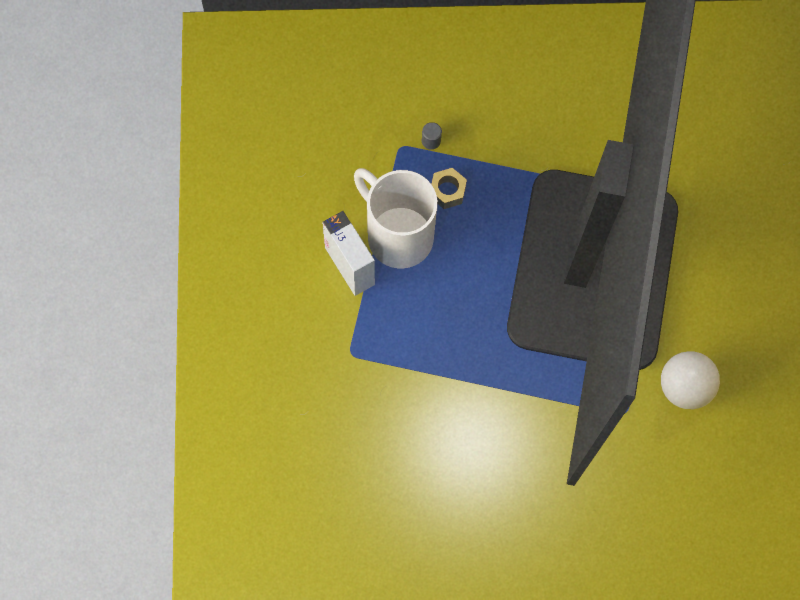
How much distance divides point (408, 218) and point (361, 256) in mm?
122

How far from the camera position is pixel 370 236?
1.581 meters

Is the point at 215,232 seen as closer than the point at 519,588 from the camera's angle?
No

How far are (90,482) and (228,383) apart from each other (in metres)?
0.896

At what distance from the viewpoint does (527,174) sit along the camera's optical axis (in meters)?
1.654

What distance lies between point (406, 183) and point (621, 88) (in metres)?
0.313

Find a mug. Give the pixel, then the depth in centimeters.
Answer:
(400,213), 163.2 centimeters

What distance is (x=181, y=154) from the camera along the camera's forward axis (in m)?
1.658

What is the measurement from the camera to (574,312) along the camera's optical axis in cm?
159.2

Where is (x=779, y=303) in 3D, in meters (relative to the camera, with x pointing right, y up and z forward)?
(0.431, -0.004, 1.611)

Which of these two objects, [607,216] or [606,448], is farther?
[606,448]

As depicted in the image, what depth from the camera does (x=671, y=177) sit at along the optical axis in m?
1.658

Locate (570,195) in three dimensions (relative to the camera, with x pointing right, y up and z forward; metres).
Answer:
(0.196, 0.120, 1.636)

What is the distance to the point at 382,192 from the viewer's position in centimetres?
157.1

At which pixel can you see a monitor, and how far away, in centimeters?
(628, 233), 126.3 centimeters

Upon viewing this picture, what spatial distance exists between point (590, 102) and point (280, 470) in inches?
22.40

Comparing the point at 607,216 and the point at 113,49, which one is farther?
the point at 113,49

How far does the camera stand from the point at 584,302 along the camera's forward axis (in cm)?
159.5

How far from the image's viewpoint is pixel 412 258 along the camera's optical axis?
159.1 centimetres
